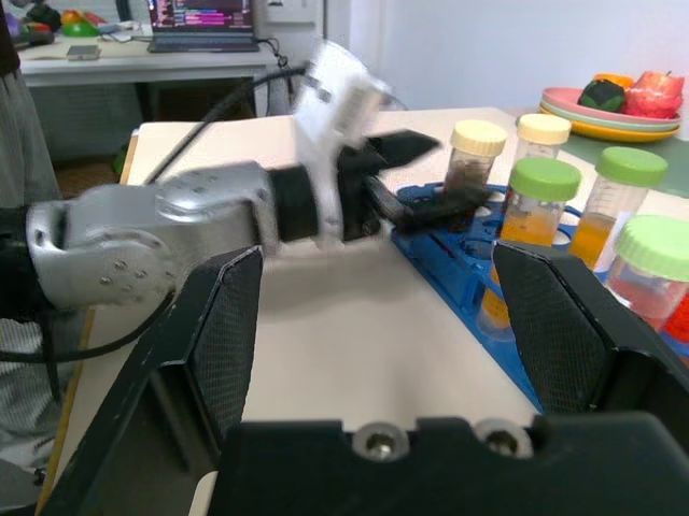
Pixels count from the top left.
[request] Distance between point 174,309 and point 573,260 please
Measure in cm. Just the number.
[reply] 7.2
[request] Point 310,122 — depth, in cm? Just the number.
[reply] 21.9
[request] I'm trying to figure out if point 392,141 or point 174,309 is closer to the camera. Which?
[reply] point 174,309
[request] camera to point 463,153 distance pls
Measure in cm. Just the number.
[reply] 29.6
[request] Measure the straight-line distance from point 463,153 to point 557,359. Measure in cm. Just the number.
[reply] 24.3
